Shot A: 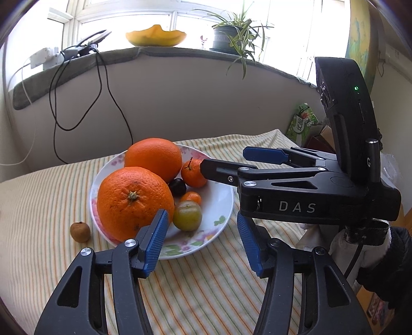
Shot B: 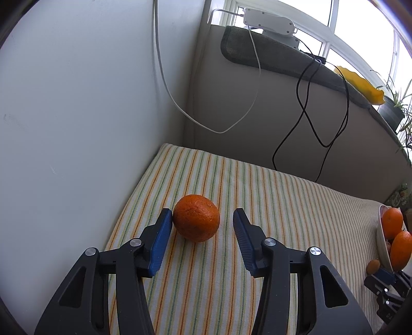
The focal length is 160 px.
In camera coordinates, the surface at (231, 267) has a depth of 0.112 m.
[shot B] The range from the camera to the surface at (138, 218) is 0.129 m.
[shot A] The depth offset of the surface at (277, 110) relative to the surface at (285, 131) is -0.126 m.
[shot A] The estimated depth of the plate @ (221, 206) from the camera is 0.180 m.
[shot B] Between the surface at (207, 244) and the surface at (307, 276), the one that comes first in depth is the surface at (307, 276).
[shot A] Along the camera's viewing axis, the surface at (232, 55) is 0.385 m out.
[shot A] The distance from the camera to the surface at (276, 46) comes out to 1.052 m.
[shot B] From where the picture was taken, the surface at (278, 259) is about 0.061 m away.
